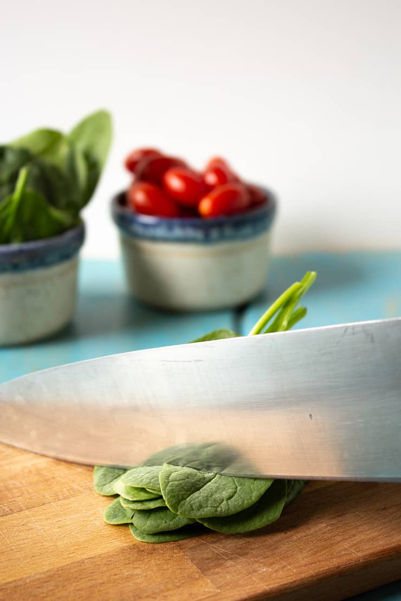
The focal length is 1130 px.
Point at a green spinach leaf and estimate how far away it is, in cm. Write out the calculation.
Location: (208, 492)
Edges: (162, 488), (261, 496)
Span in pixels = √((261 - 162)² + (496 - 488)²) = 99 px
Real span ≈ 3.5 cm
Distance = focal length × real span / span in pixels = 1130 × 3.5 / 99 = 39.9 cm
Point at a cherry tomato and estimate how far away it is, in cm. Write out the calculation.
Location: (151, 200)
Edges: (128, 189), (179, 214)
Span in pixels = √((179 - 128)² + (214 - 189)²) = 57 px
Real span ≈ 2.9 cm
Distance = focal length × real span / span in pixels = 1130 × 2.9 / 57 = 57.5 cm
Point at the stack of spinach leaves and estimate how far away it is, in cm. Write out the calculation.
Location: (194, 490)
Edges: (151, 541), (314, 274)
Span in pixels = √((314 - 151)² + (541 - 274)²) = 313 px
Real span ≈ 11.2 cm
Distance = focal length × real span / span in pixels = 1130 × 11.2 / 313 = 40.4 cm
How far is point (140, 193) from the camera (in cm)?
58.4
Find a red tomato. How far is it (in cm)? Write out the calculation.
Location: (225, 201)
Edges: (198, 209), (248, 193)
Span in pixels = √((248 - 198)² + (209 - 193)²) = 52 px
Real span ≈ 2.7 cm
Distance = focal length × real span / span in pixels = 1130 × 2.7 / 52 = 58.7 cm
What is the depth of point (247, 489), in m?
0.403
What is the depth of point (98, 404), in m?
0.427
